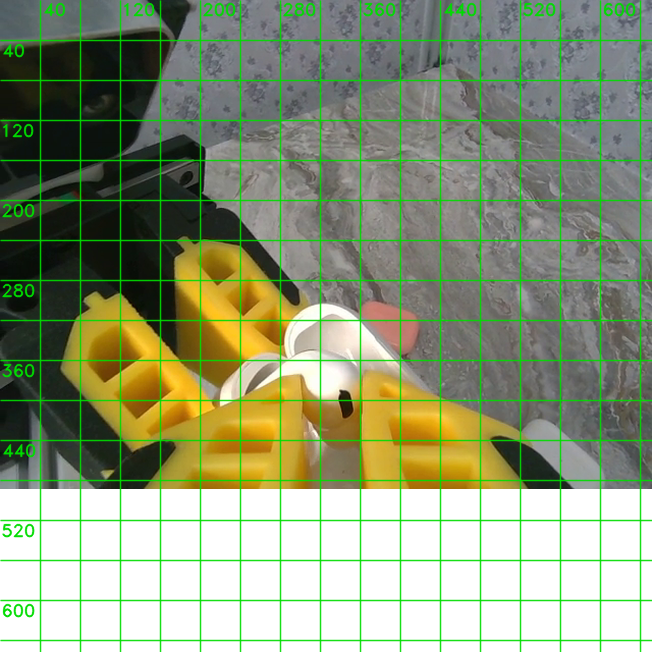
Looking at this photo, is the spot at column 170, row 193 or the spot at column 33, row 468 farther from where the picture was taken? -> the spot at column 33, row 468
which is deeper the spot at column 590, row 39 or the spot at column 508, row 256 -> That would be the spot at column 590, row 39.
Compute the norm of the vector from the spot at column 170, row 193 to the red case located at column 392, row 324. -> It comes to 291 mm.
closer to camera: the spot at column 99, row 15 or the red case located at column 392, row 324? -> the spot at column 99, row 15
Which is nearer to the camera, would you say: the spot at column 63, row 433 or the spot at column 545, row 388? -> The closer one is the spot at column 63, row 433.
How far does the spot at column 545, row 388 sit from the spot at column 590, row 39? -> Straight line: 453 mm.
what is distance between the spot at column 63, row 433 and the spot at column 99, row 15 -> Somewhere around 80 mm.
